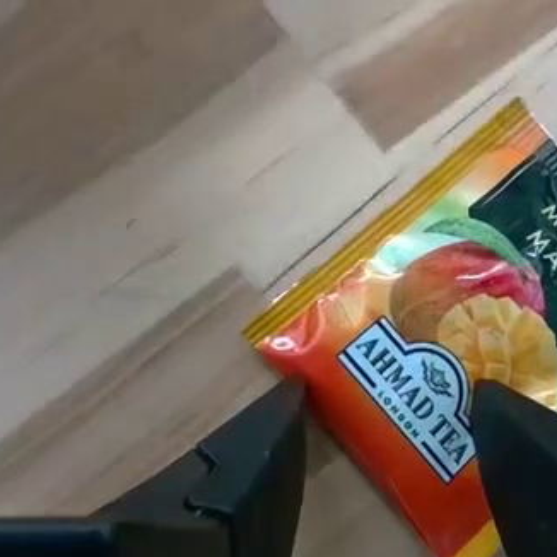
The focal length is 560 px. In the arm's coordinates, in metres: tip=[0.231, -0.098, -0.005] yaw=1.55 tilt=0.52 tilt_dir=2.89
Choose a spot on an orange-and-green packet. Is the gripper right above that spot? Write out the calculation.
Orange-and-green packet: at (491, 351)
Where the gripper would land: (400, 408)
Error right in the image: about 0.018 m
Error up in the image: about 0.011 m
Image right, in the arm's axes = (cos(yaw), sin(yaw)) = (cos(1.55), sin(1.55)) = (0.021, 1.000)
Image up, in the arm's axes = (-sin(yaw), cos(yaw)) = (-1.000, 0.021)
Move = error right * image right + error up * image up = 0.018 * (0.021, 1.000) + 0.011 * (-1.000, 0.021) = (-0.011, 0.018) m
Target = tip + move = (0.231, -0.098) + (-0.011, 0.018) = (0.220, -0.080) m
Distance to move = sqrt((-0.011)^2 + 0.018^2) = 0.021 m
Lined up (within 0.02 m)? 0.021 >= 0.02, so no
